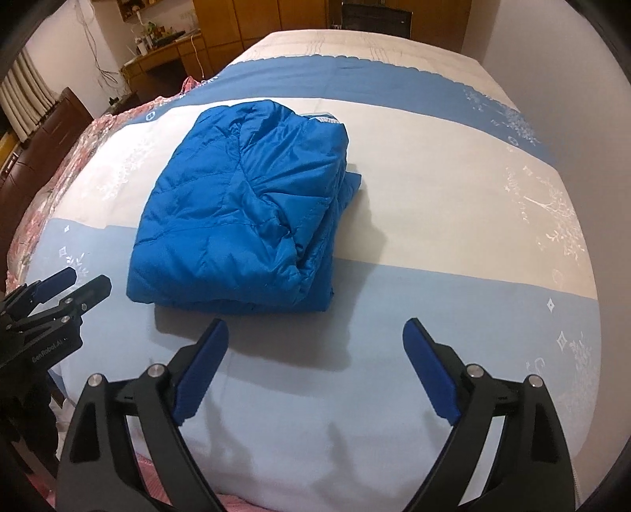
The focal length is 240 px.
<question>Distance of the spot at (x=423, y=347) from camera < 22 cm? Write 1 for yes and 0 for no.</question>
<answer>1</answer>
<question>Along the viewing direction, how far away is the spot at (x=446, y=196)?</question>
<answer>31.9 cm</answer>
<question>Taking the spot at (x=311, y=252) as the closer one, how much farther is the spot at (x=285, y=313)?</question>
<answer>5.8 cm</answer>
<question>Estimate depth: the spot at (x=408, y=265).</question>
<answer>27.7 cm</answer>
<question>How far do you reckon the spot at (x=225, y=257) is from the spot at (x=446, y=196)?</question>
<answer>31.2 cm</answer>
